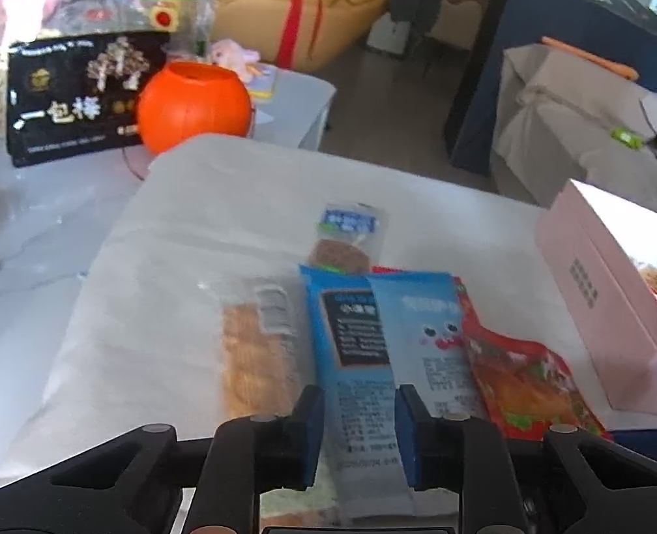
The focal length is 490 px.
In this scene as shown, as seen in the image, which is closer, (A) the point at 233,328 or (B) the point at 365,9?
(A) the point at 233,328

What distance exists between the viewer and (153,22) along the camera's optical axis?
58.5 cm

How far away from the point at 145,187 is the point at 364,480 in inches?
10.72

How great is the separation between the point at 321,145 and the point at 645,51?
138.5 cm

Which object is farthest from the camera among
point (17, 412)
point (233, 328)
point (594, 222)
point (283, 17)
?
point (283, 17)

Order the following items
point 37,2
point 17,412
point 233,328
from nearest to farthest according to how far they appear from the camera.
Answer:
point 233,328, point 17,412, point 37,2

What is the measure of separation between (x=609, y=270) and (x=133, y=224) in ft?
1.048

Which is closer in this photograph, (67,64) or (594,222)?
(594,222)

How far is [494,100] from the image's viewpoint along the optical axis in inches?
70.81

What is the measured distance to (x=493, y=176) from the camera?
5.900 feet

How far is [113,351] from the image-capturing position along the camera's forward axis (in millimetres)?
214

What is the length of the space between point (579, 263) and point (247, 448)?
321 mm

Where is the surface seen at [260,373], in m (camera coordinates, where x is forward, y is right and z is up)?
(0.186, -0.027, -0.041)

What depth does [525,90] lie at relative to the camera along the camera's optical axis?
1.489 meters

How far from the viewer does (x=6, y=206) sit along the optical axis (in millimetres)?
468

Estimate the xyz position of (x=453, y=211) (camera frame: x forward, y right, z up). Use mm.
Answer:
(419, 109, 49)

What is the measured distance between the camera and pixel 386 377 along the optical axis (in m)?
0.214

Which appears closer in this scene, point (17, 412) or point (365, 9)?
point (17, 412)

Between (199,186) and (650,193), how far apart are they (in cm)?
107.1

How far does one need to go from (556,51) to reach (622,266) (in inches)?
61.60

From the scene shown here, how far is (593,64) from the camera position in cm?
149.6

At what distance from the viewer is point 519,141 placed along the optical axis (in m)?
1.531

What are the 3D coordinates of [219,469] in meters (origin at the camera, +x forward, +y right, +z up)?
(0.078, -0.019, -0.035)
